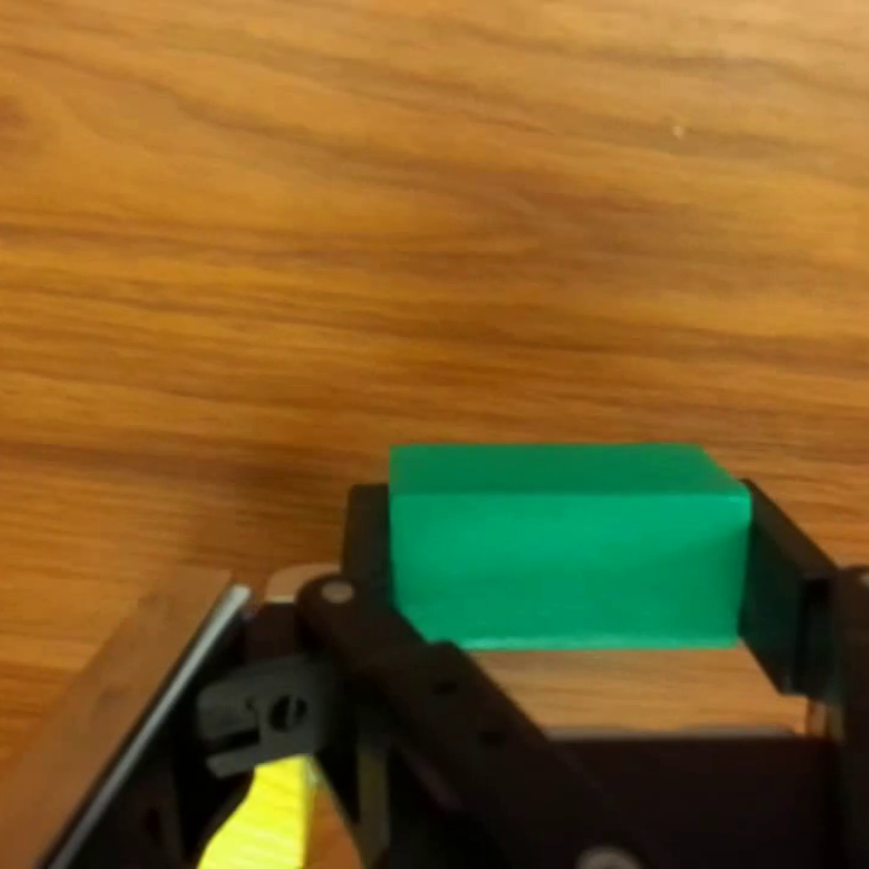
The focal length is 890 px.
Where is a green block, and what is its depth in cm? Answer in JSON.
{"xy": [567, 563], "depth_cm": 14.6}
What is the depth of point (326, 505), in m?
0.21
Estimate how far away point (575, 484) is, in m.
0.15
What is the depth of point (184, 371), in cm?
19.8
